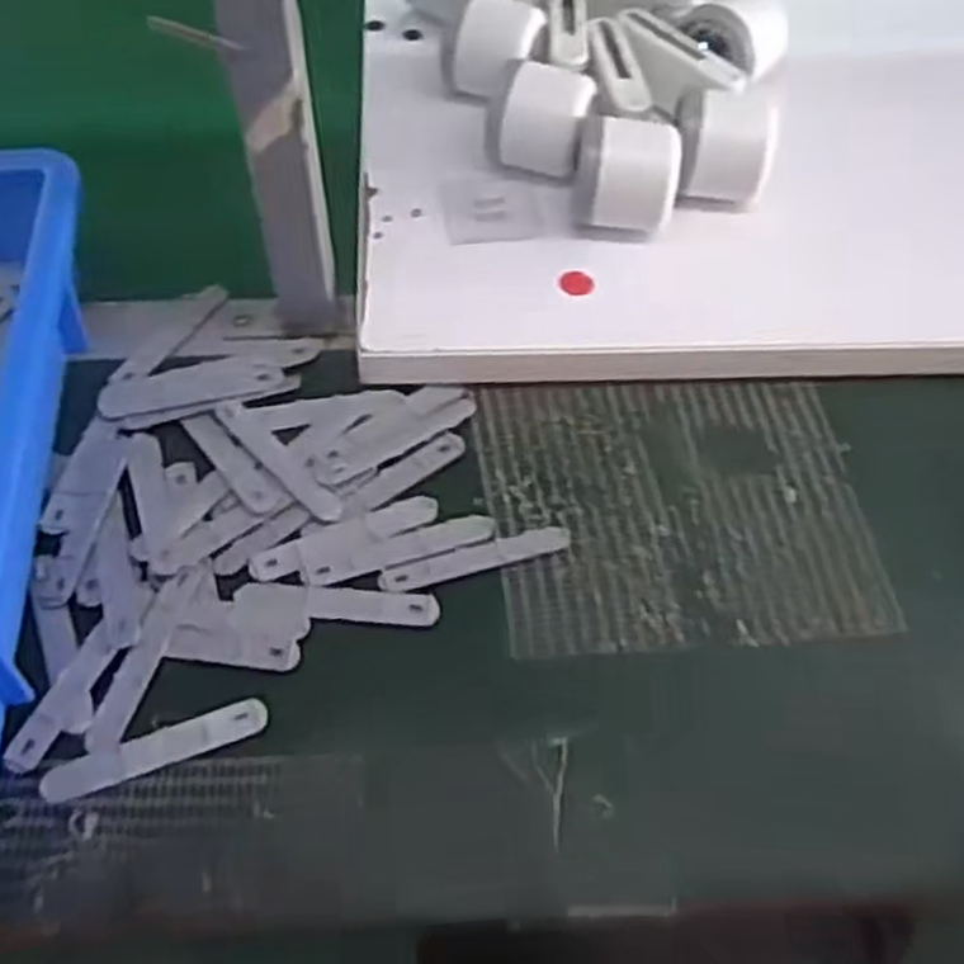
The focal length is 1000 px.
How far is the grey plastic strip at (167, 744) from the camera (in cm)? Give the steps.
Opposite edges: (39, 791), (268, 710)
Real span ≈ 10.5 cm
Apparent span = √((268 − 39)² + (791 − 710)²) = 243 px
Depth = focal length × real span / apparent span = 1000 × 10.5 / 243 = 43.2 cm
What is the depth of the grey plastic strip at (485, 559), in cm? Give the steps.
Opposite edges: (378, 585), (569, 534)
Real span ≈ 9.7 cm
Apparent span = √((569 − 378)² + (585 − 534)²) = 198 px
Depth = focal length × real span / apparent span = 1000 × 9.7 / 198 = 49.0 cm
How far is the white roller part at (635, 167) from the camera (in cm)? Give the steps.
Opposite edges: (628, 118), (629, 232)
Real span ≈ 6.4 cm
Apparent span = √((629 − 628)² + (232 − 118)²) = 114 px
Depth = focal length × real span / apparent span = 1000 × 6.4 / 114 = 56.1 cm
